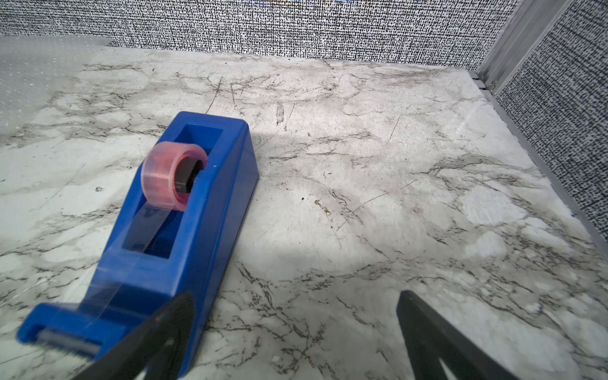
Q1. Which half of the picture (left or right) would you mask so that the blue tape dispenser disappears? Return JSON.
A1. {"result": "left"}

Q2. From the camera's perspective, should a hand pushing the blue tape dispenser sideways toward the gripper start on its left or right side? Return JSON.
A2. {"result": "left"}

